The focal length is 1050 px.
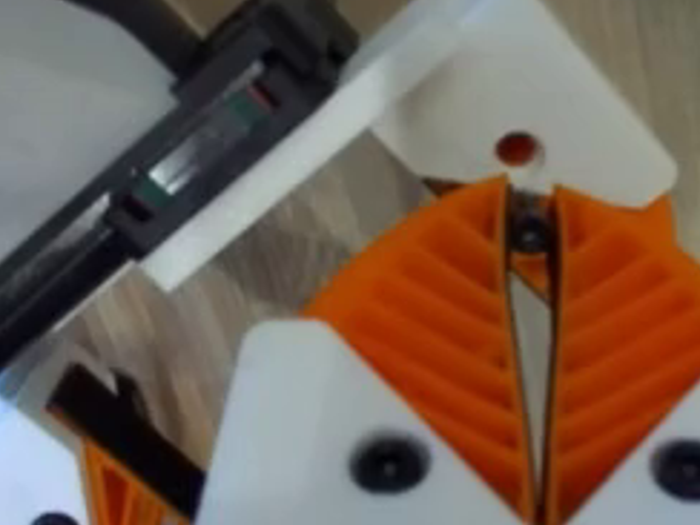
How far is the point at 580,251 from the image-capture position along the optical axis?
17.2cm

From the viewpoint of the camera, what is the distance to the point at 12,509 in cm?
23.3

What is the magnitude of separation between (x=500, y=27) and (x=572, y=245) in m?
0.043

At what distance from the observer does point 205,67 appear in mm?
182

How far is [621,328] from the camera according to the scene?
16.4 cm

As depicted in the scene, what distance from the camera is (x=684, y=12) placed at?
344mm

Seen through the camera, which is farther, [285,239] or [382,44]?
[285,239]

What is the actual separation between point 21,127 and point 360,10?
218mm

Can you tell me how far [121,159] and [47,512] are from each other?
8.8 centimetres

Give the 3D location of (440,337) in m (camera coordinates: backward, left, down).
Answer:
(-0.166, -0.014, 0.012)

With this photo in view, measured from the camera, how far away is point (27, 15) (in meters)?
0.158

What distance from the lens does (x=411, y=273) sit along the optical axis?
17.4 cm

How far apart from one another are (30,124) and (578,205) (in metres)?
0.087

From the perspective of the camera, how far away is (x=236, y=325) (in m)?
0.425

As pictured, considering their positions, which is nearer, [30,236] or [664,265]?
[664,265]

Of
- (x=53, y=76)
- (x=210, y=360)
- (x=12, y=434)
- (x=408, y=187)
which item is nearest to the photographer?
(x=53, y=76)

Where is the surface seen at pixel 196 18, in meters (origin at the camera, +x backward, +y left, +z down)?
(-0.371, 0.052, -0.085)

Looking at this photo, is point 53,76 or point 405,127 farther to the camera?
point 405,127

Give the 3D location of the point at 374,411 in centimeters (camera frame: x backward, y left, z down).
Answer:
(-14.6, -0.4, 2.0)

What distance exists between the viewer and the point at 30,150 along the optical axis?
0.166 meters

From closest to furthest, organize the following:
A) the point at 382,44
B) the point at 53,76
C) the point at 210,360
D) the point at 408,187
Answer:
the point at 53,76 < the point at 382,44 < the point at 408,187 < the point at 210,360

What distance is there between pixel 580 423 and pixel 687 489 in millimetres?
20

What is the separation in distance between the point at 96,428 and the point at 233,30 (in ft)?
0.307
